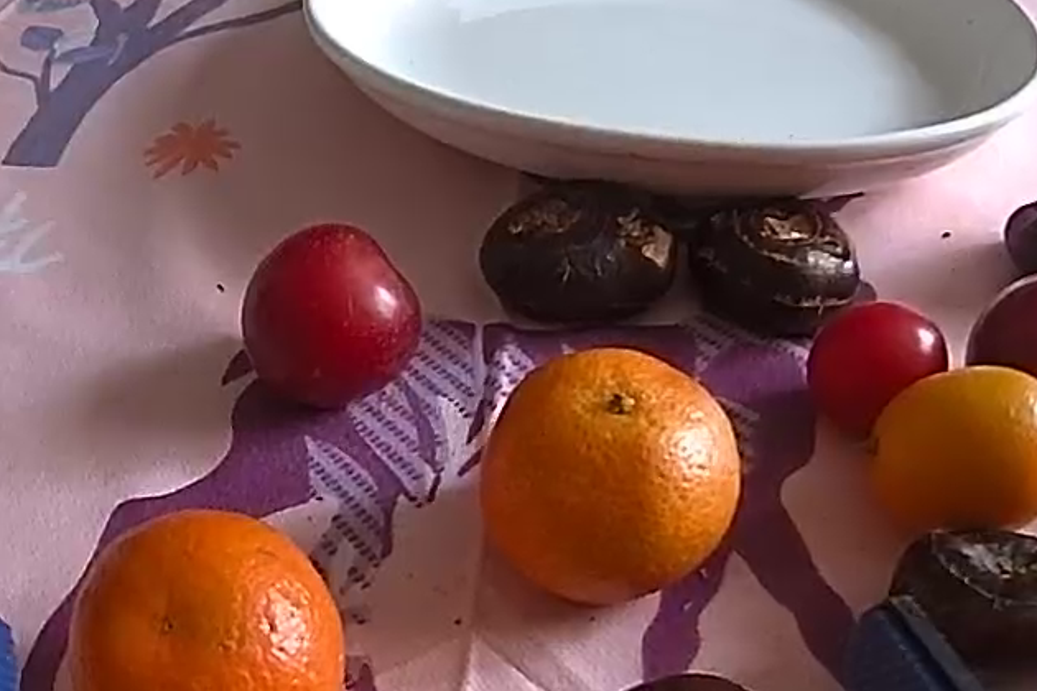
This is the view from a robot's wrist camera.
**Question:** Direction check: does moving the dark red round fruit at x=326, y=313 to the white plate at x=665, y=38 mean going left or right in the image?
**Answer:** Right

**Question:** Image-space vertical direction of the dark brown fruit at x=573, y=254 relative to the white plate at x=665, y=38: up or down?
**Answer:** Down

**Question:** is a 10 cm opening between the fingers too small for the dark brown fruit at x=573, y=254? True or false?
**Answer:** False

